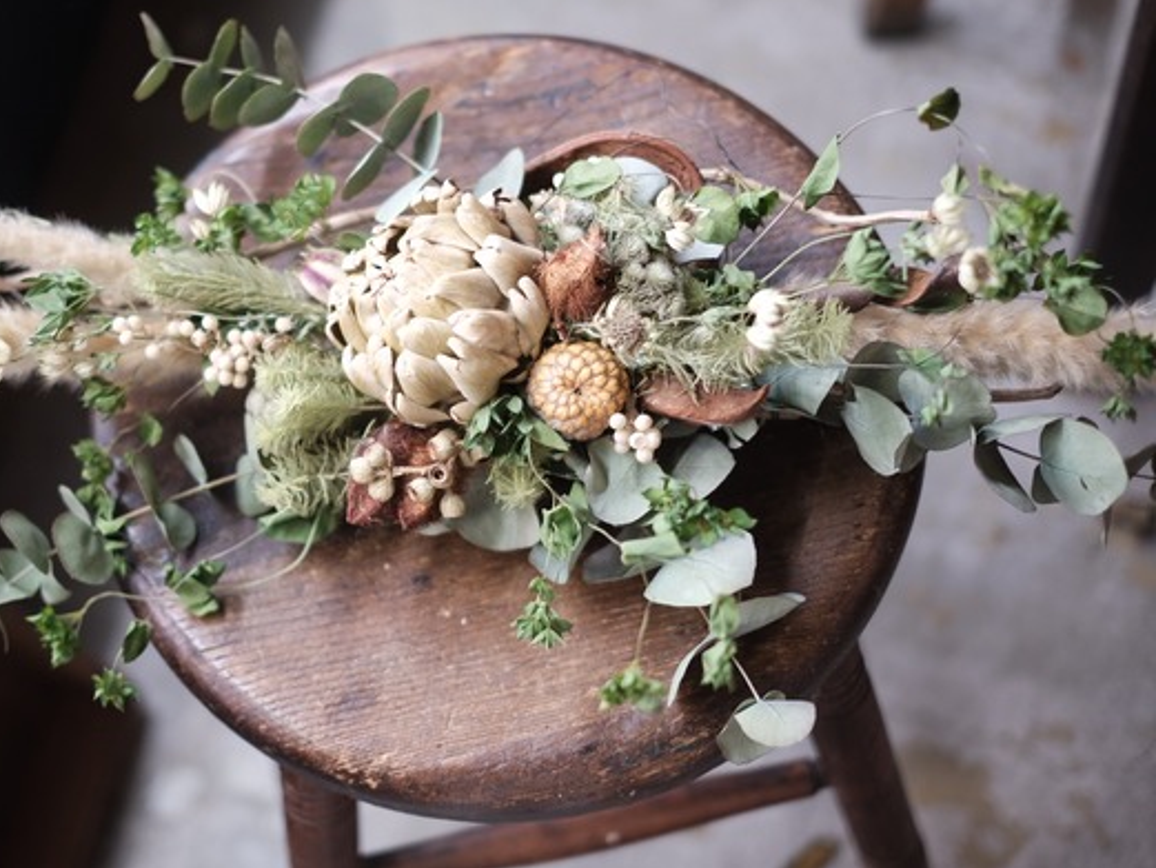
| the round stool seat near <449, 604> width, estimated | 12.1 inches |
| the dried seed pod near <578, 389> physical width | 1.4 inches |
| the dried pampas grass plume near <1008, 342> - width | 1.2 inches |
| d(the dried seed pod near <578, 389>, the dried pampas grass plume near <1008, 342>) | 6.3 inches |
